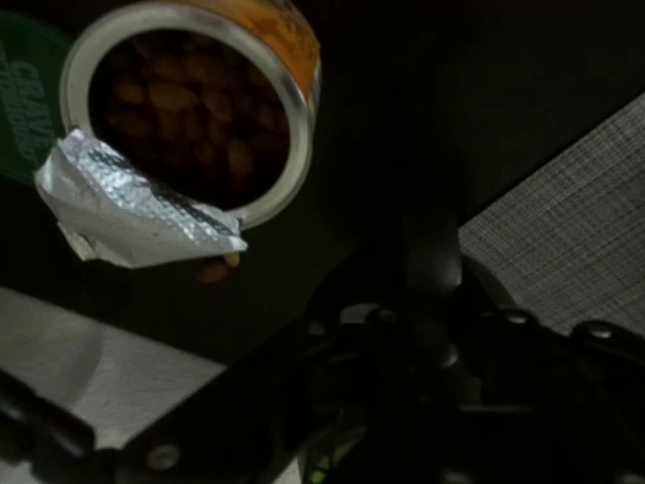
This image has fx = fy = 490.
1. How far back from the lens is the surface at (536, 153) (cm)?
Around 23.4 cm.
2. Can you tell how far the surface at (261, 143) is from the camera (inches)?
Close to 7.6 in.
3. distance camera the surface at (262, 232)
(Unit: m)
0.277 m, roughly.
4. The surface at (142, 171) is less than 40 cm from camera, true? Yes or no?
yes
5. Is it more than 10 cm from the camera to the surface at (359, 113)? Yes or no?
yes
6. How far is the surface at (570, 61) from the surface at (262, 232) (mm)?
Estimated: 170 mm.
